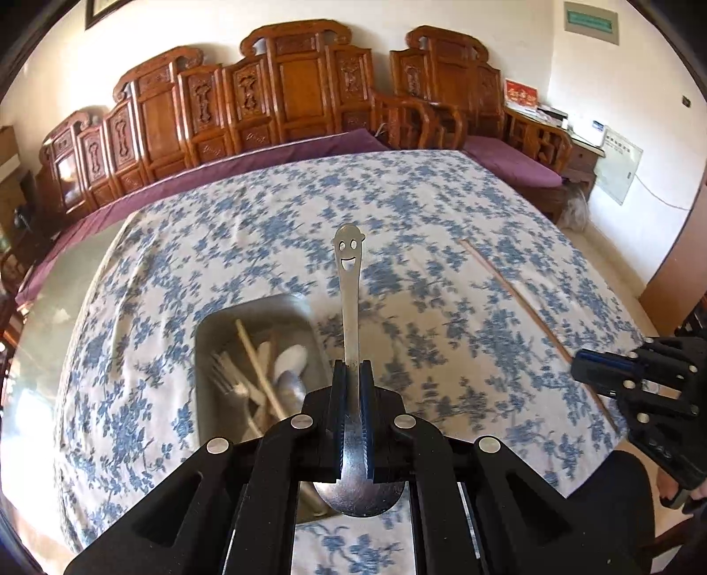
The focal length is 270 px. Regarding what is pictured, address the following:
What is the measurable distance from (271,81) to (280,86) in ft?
0.174

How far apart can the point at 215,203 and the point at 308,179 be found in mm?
214

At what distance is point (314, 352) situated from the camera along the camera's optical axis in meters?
0.284

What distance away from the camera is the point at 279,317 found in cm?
28.9

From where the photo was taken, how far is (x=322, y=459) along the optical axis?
2.68 inches

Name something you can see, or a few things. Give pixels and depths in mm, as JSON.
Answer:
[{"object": "steel spoon", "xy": [349, 327], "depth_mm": 133}]

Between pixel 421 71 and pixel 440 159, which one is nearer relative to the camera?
pixel 440 159

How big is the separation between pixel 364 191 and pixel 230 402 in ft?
1.449

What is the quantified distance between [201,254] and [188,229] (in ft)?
0.370

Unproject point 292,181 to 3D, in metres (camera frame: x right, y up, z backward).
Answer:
(-0.134, 0.265, -0.553)

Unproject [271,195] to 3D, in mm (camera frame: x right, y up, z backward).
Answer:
(-168, 218, -514)

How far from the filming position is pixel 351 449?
0.107m

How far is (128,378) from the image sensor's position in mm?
254

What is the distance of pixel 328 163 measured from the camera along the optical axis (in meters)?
0.614

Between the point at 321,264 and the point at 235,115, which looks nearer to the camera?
the point at 321,264

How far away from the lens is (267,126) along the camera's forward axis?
40.51 inches

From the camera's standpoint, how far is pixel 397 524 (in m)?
0.172

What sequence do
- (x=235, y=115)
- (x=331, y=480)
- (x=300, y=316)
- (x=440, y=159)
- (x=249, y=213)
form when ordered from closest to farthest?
(x=331, y=480)
(x=300, y=316)
(x=249, y=213)
(x=440, y=159)
(x=235, y=115)
